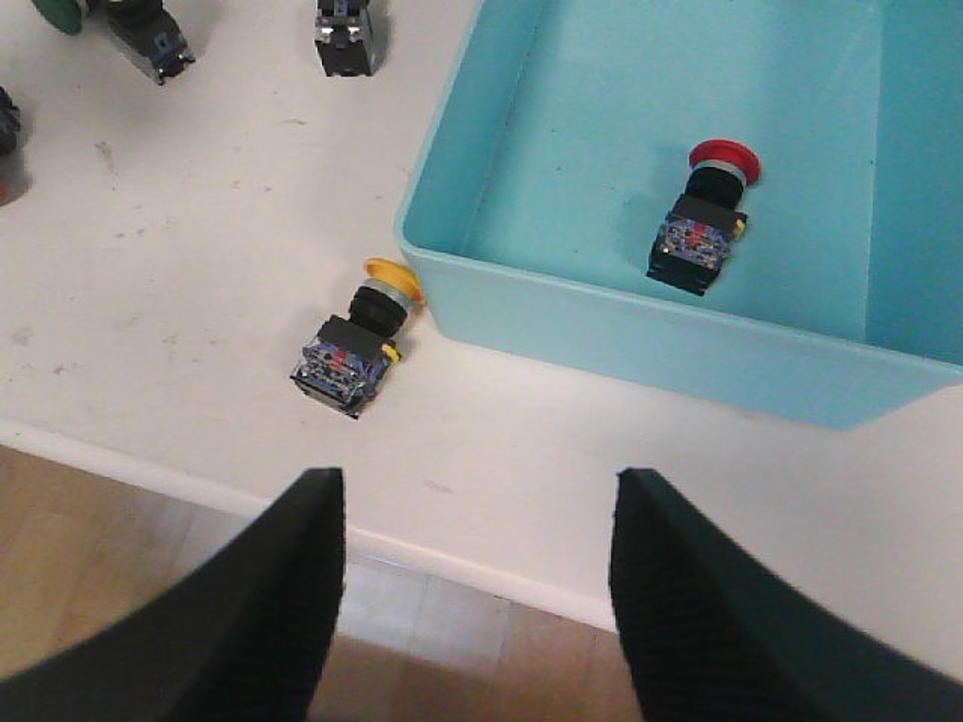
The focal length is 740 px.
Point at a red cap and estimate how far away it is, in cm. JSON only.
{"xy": [730, 151], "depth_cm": 40.6}
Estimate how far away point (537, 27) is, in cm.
48.9
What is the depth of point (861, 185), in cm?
44.0
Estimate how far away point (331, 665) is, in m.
1.097
